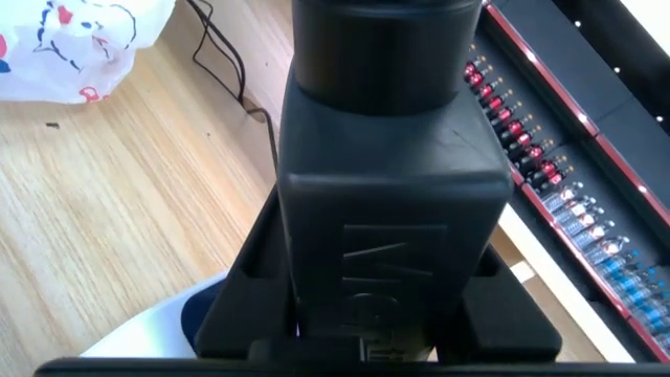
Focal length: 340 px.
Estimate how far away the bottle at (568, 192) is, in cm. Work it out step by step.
True size: about 21.4 cm
Endpoints: (546, 206), (583, 184)
Size in the image = sqrt((583 - 546)^2 + (206 - 184)^2) = 43 px
Depth = focal length * true size / size in the image = 340 * 21.4 / 43 = 169.2 cm
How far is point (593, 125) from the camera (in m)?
1.594
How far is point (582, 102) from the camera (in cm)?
161.6
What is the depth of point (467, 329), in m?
0.070
